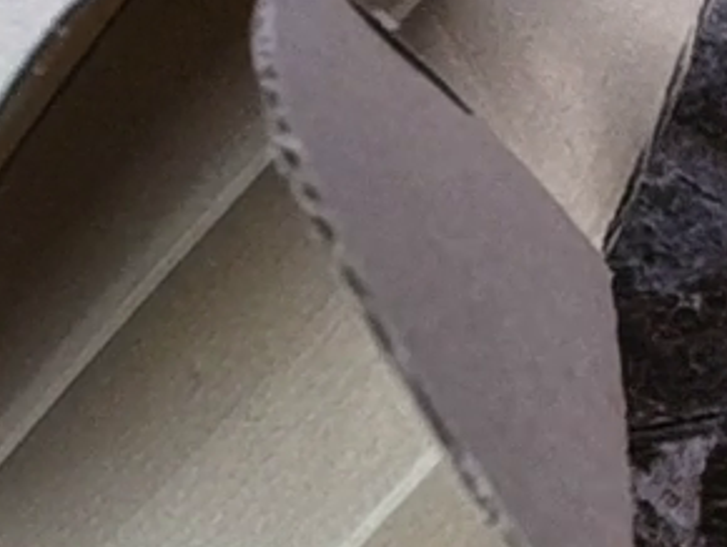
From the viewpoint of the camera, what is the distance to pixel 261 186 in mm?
157

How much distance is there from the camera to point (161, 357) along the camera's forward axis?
0.526 ft

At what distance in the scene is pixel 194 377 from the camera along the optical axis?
153 mm

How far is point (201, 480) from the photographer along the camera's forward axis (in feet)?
0.471

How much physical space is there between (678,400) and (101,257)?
0.372ft

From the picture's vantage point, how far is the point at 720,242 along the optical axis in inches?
5.16

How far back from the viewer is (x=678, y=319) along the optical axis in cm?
13.2

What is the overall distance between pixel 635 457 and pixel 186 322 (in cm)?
8.4

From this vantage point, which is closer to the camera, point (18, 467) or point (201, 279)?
point (201, 279)

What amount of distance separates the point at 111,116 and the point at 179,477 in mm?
72

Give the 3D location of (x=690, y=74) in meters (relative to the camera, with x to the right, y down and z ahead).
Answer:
(0.056, -0.035, 0.139)

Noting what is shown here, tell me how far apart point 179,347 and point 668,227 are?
9.0cm

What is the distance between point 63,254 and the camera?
17.3 centimetres

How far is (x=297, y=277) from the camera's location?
14.5cm

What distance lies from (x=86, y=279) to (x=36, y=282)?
1.3 cm

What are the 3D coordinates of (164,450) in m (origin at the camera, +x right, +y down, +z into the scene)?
(-0.036, 0.032, 0.152)

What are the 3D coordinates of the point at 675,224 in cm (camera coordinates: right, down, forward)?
(5.1, -0.9, 13.6)

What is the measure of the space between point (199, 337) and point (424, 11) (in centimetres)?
7.2

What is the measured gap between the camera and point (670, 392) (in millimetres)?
130
